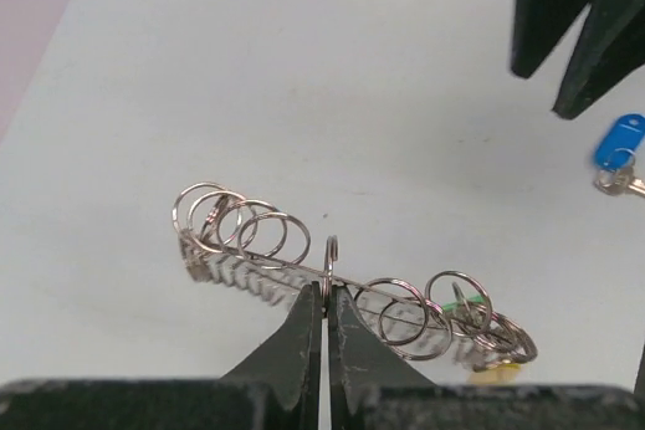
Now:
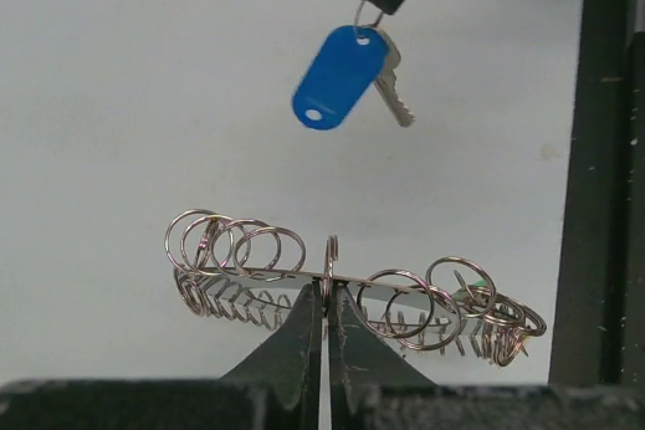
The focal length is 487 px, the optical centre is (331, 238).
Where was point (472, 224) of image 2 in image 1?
[569, 215]
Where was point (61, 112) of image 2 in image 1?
[168, 76]
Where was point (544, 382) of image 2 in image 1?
[631, 386]
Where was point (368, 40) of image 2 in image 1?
moved
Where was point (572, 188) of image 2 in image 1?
out of view
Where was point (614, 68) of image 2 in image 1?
out of view
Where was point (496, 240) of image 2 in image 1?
[594, 234]
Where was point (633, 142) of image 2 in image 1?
out of view
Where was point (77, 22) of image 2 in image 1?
out of view
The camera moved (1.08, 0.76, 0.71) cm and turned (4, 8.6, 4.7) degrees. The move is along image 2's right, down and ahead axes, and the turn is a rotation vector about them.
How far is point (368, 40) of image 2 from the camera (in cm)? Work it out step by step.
In image 1: it moved, so can't triangulate
Estimated depth ≈ 17.8 cm
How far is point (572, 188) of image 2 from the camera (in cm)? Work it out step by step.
In image 1: out of view, so can't triangulate
Estimated depth ≈ 36.7 cm
